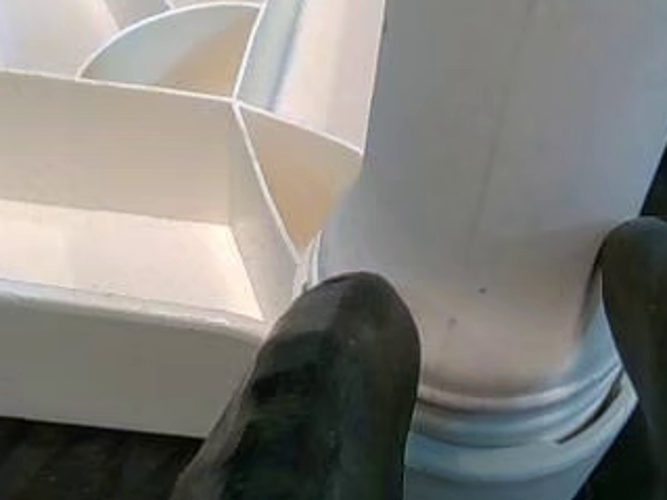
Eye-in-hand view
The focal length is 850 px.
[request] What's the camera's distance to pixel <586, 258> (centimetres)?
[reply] 10.2 cm
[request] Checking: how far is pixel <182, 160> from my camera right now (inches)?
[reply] 6.3 in
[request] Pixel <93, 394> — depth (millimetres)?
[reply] 137 mm
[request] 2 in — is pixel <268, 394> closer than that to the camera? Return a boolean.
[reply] false
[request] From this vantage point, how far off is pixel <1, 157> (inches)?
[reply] 6.4 in
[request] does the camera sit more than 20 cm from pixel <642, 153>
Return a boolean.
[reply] false
